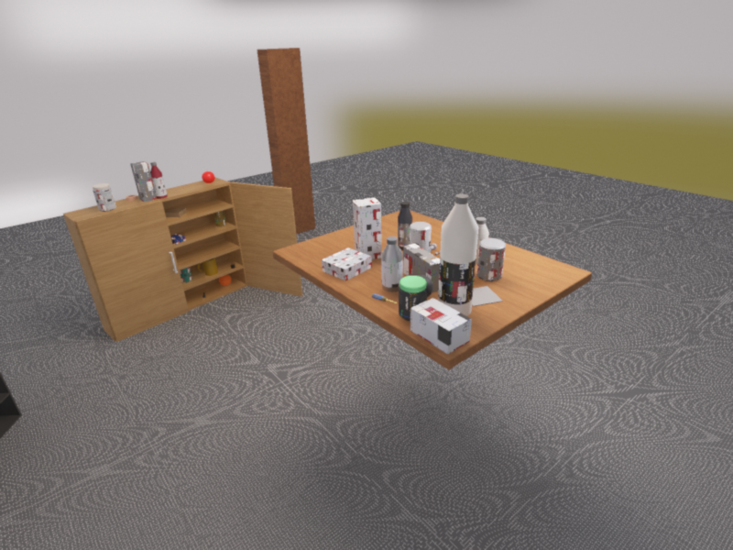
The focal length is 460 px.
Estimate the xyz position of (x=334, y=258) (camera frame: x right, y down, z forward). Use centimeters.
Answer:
(-9.9, -5.3, 142.6)

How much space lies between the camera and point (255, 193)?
275.2cm

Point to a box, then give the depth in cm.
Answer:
[421, 264], 130.1 cm

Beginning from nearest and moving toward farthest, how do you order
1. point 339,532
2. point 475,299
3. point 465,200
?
point 465,200 < point 475,299 < point 339,532

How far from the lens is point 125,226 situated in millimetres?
2419

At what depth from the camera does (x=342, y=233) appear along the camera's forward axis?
5.627 ft

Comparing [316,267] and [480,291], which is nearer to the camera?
[480,291]

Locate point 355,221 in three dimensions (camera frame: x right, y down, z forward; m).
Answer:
(-0.037, -0.173, 1.475)

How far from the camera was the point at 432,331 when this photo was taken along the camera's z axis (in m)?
1.06

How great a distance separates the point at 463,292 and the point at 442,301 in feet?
0.20

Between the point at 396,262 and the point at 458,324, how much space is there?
30.3 cm

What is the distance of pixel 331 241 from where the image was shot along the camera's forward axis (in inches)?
64.87

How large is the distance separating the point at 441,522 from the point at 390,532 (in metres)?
0.18

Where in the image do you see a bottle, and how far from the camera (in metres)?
(404,225), 1.514 metres

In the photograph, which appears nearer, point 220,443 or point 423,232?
point 423,232

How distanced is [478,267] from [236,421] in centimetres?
130.2

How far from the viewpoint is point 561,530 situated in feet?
4.99

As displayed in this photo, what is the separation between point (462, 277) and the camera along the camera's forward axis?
112.0 centimetres

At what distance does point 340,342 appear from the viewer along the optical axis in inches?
98.75
